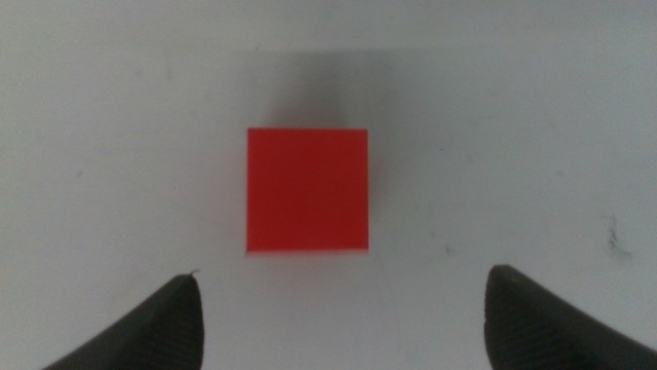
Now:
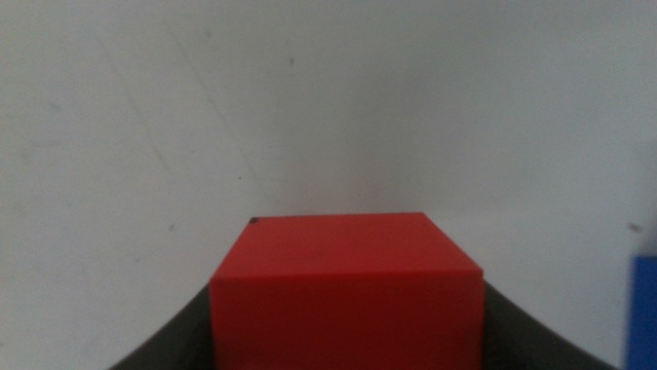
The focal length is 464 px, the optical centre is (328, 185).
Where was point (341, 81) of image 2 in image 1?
[648, 85]
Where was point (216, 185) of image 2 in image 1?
[574, 150]
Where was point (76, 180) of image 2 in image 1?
[491, 143]
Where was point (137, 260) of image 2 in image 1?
[525, 199]
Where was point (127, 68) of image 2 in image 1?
[522, 74]
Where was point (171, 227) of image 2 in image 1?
[546, 178]
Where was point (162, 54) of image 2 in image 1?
[541, 66]
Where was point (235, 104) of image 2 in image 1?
[585, 98]
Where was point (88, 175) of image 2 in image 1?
[498, 140]
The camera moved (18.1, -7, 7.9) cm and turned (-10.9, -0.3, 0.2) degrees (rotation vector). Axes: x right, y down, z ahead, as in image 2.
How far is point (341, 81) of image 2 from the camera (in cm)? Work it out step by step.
Match in image 1: (648, 85)
Lens distortion: small
Without the rotation = (648, 85) rotated by (10.9, 0.3, -0.2) degrees = (671, -14)
Disparity in x = 671 - 341 = 330 px
Pixels from centre = 671 - 328 = 343 px
Depth = (focal length × move right - pixels from centre × move ahead) / disparity = (464 × 18.1 - 343 × 7.9) / 330 = (8398.4 - 2709.7) / 330 = 5688.7 / 330 = 17.2 cm
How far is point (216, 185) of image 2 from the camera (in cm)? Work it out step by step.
Match in image 1: (574, 150)
Lens distortion: small
Without the rotation = (574, 150) rotated by (10.9, 0.3, -0.2) degrees = (585, 58)
Disparity in x = 585 - 216 = 369 px
Pixels from centre = 585 - 328 = 257 px
Depth = (focal length × move right - pixels from centre × move ahead) / disparity = (464 × 18.1 - 257 × 7.9) / 369 = (8398.4 - 2030.3) / 369 = 6368.1 / 369 = 17.3 cm
